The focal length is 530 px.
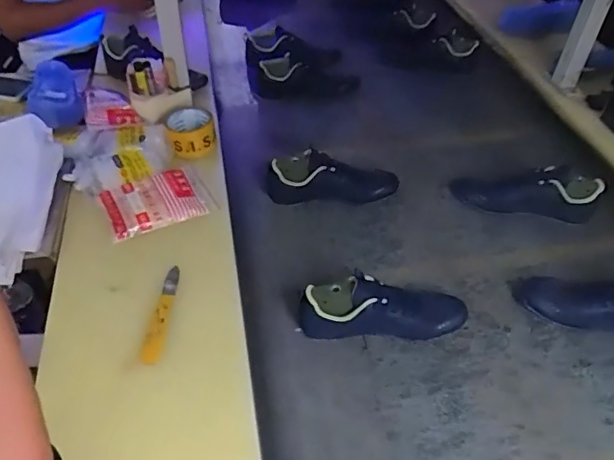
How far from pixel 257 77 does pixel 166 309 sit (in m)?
0.807

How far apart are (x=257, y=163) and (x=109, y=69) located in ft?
1.362

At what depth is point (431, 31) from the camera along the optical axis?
58.60 inches

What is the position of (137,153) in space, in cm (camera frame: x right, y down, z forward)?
(-30.2, -13.6, 93.7)

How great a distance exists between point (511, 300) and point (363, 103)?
1.902ft

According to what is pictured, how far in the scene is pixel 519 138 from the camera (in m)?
1.183

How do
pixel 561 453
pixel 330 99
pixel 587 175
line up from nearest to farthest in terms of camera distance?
pixel 561 453 → pixel 587 175 → pixel 330 99

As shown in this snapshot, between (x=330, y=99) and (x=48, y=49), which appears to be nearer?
(x=330, y=99)

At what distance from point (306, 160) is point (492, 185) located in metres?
0.367

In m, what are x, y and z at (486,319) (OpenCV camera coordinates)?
(0.282, 0.141, 0.835)

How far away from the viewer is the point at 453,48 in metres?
1.395

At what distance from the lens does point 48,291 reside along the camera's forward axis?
0.780m

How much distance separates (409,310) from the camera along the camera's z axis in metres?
0.766

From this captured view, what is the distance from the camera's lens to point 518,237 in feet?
3.252

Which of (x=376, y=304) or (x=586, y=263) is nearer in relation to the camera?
(x=376, y=304)

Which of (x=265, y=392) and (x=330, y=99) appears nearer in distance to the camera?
(x=265, y=392)

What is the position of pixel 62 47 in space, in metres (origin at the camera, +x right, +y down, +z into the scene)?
(-0.677, -0.505, 1.460)

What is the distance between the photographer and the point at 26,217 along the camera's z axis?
914mm

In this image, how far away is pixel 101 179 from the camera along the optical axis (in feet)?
2.964

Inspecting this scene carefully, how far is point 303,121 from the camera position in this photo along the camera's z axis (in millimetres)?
1235

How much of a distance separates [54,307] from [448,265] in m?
0.625

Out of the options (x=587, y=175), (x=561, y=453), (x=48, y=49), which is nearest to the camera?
(x=561, y=453)

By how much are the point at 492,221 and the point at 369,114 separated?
39.4 cm
